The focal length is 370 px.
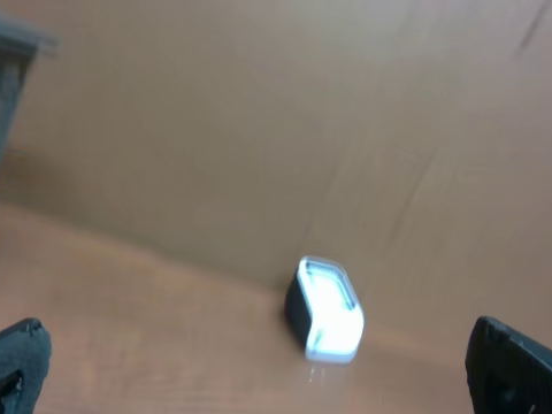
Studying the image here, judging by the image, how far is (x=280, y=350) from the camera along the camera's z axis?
0.503 metres

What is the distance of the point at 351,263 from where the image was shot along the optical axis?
0.681m

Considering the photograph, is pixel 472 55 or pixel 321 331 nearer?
pixel 321 331

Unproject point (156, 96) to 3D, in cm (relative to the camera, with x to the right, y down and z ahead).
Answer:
(-18.8, -17.5, 57.8)

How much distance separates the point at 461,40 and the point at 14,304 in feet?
2.305

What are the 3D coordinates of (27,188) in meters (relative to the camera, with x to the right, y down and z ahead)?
(-0.423, -0.032, 0.603)

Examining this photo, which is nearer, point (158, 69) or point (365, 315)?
point (158, 69)

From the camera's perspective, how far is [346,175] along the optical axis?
2.080 feet

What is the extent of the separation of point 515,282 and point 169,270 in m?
0.628

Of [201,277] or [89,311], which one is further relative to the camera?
[201,277]

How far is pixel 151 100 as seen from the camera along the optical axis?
0.579 meters

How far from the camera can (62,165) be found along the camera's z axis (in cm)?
59.7

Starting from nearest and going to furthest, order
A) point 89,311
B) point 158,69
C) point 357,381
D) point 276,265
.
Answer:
1. point 89,311
2. point 357,381
3. point 158,69
4. point 276,265

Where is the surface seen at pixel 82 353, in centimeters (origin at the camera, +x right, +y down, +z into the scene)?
(-19.6, 14.8, 36.1)

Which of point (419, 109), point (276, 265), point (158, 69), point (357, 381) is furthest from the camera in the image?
point (276, 265)

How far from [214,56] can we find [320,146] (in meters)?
0.218

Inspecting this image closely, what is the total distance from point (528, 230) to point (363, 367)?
1.311 feet

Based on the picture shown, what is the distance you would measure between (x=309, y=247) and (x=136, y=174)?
1.062ft

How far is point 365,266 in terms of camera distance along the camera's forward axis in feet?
2.243

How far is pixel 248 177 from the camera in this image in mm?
623

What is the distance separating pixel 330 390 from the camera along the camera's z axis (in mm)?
467

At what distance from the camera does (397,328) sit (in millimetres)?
720

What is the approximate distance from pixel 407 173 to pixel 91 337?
1.731 feet
